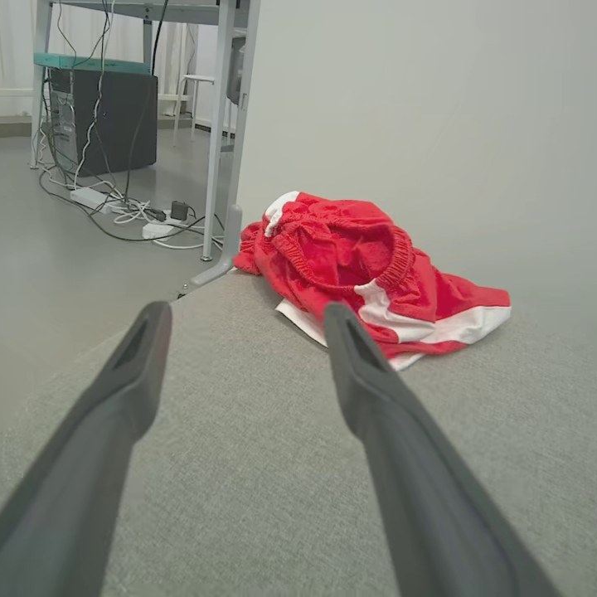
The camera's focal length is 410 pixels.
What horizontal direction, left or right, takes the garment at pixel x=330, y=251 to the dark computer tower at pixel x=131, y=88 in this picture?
left
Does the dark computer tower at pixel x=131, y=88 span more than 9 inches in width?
Yes.
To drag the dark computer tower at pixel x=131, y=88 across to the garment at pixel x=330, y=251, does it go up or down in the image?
down
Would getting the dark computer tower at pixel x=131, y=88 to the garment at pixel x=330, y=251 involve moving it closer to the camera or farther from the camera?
closer
